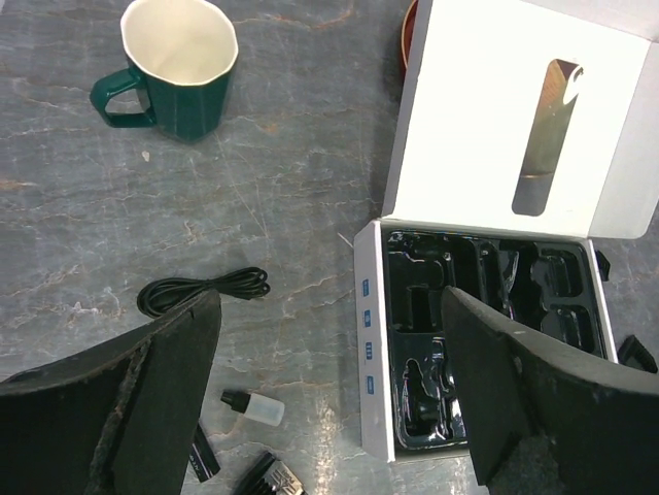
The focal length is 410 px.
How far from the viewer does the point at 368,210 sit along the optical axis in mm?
443

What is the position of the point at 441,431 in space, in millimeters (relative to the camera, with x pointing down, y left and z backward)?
(157, -91, -344)

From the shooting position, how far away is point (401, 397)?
0.34m

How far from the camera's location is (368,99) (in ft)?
1.59

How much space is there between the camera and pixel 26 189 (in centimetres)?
34.1

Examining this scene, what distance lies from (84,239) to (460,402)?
0.34m

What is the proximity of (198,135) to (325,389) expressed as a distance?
10.45 inches

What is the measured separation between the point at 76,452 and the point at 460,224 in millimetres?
376

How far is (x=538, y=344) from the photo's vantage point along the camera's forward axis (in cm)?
9.2

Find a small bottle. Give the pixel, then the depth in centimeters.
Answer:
(252,407), 33.8 centimeters

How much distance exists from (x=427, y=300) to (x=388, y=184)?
0.12 meters

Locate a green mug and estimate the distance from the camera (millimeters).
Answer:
(180,62), 350 millimeters

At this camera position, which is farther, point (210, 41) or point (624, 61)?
point (624, 61)

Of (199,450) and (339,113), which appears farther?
(339,113)

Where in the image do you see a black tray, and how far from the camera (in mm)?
(418, 309), 401 mm

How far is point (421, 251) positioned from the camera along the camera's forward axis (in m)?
0.42

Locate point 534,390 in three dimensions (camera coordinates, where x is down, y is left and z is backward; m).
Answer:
(0.028, -0.040, -0.080)

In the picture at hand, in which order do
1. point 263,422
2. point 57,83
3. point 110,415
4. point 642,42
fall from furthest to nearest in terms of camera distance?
1. point 642,42
2. point 57,83
3. point 263,422
4. point 110,415

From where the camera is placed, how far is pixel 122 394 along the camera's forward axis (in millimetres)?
80

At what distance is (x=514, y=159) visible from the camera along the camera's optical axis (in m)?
0.40

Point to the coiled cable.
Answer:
[201,289]
